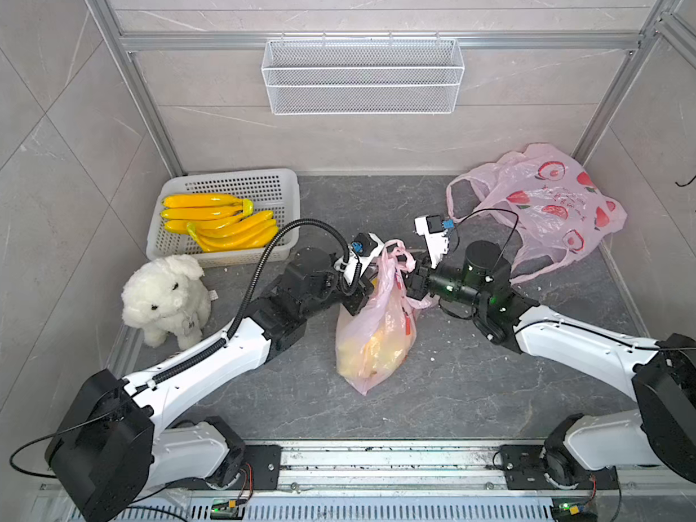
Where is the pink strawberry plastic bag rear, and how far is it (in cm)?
(554, 208), 104.1 cm
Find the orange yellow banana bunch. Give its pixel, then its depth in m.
(216, 223), 1.069 m
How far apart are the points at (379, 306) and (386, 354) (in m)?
0.133
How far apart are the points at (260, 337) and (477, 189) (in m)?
0.785
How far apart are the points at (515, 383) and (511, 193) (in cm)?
48.7
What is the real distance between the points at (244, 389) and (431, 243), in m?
0.490
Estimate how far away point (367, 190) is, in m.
1.208
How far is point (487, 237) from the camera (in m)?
1.087
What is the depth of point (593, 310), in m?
0.961
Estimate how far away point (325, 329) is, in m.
0.928
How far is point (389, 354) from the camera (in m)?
0.782
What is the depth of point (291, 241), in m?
0.958
